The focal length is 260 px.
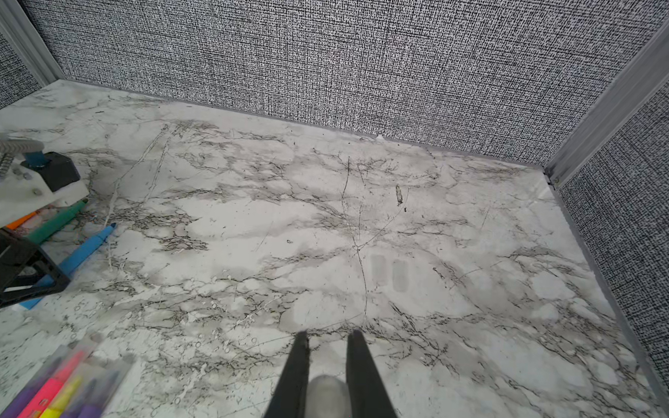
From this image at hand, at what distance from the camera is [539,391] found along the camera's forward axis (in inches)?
11.10

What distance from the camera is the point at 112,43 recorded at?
0.565 metres

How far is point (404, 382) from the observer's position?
0.277 meters

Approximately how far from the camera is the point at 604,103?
17.82 inches

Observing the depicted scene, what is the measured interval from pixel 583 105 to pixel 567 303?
0.352 m

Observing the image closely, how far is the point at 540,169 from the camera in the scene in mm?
530

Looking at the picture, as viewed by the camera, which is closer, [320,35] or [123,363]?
[123,363]

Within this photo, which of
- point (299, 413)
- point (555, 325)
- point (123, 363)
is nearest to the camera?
point (299, 413)

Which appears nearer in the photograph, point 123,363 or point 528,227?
point 123,363

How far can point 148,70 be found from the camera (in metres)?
0.589

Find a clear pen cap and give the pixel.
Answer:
(326, 405)

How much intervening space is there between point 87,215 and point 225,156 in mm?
213

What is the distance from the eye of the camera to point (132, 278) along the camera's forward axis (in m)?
0.320

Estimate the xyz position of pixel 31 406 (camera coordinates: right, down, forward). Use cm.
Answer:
(-27.3, 16.6, 23.1)

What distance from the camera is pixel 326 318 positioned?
0.310 metres

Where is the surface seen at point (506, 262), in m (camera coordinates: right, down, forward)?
(0.254, 0.074, 0.380)

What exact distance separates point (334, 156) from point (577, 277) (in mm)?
419

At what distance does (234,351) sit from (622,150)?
26.17 inches
